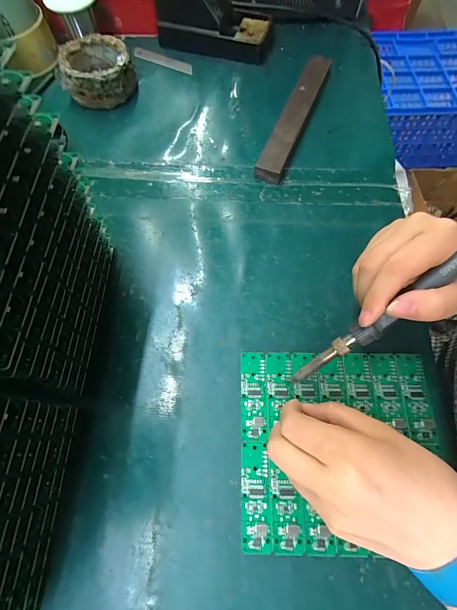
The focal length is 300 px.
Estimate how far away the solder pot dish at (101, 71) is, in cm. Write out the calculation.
Endpoints: (56, 72), (136, 72)
Actual span ≈ 10.1 cm
Span in pixels = 136 - 56 = 80 px
Depth = focal length · actual span / span in pixels = 300 · 10.1 / 80 = 37.9 cm
